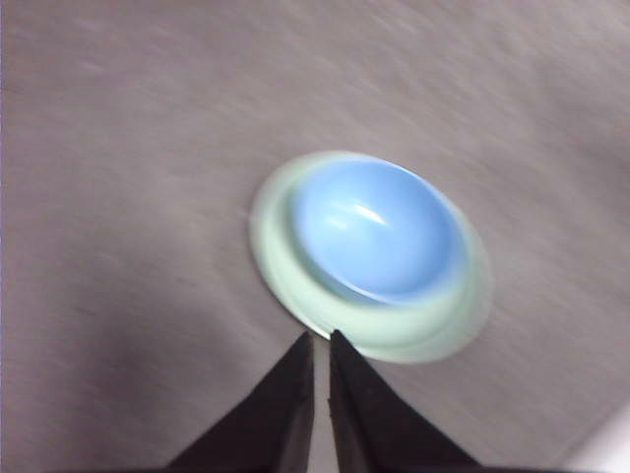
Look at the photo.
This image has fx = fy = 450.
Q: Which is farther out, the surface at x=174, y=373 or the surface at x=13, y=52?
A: the surface at x=13, y=52
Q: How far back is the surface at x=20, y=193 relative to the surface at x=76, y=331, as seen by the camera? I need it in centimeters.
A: ~5.1 cm
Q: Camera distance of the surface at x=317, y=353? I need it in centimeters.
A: ~34.9 cm
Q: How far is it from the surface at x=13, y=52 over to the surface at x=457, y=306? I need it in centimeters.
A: ~50.4 cm
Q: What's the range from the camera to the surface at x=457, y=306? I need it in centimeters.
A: ~38.5 cm
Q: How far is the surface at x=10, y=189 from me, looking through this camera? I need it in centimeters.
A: ~37.2 cm
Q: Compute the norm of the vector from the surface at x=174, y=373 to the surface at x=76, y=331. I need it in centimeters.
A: ~7.7 cm
